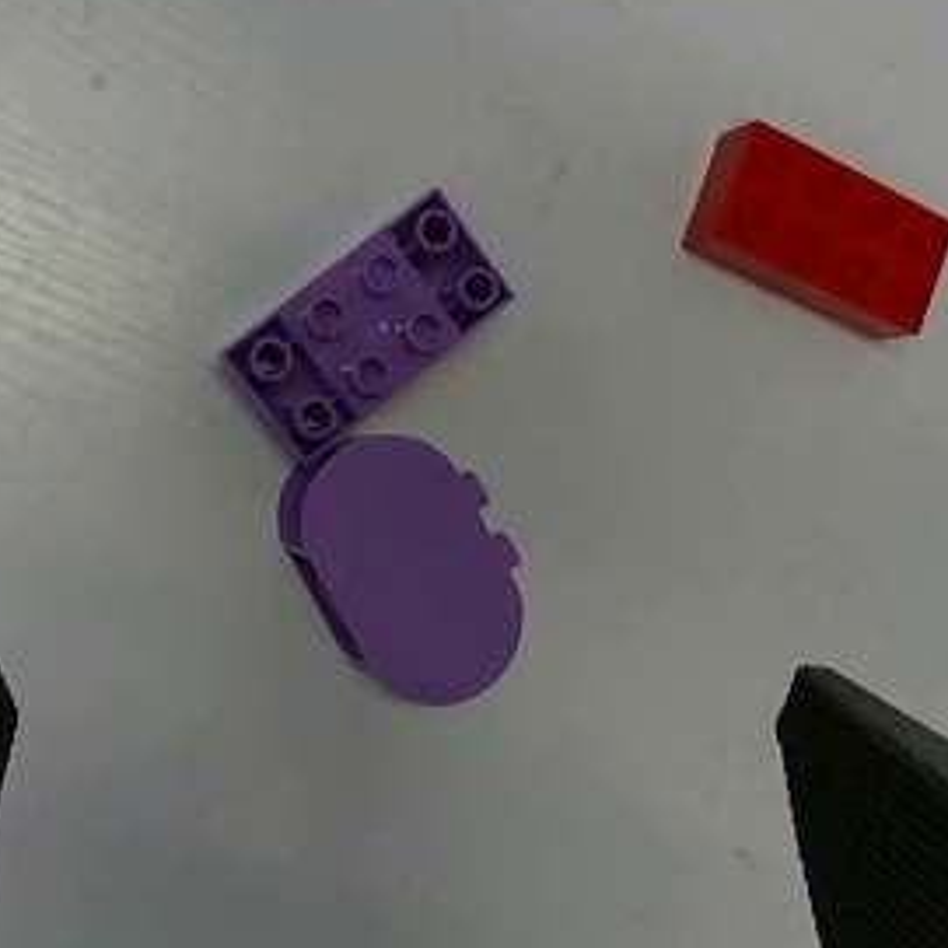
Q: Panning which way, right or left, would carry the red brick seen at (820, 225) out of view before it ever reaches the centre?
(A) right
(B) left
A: B
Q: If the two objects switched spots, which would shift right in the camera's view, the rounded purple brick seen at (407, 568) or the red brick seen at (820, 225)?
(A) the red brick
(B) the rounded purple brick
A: B
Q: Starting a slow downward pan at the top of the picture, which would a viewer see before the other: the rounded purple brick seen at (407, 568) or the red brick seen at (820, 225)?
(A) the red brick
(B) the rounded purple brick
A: A
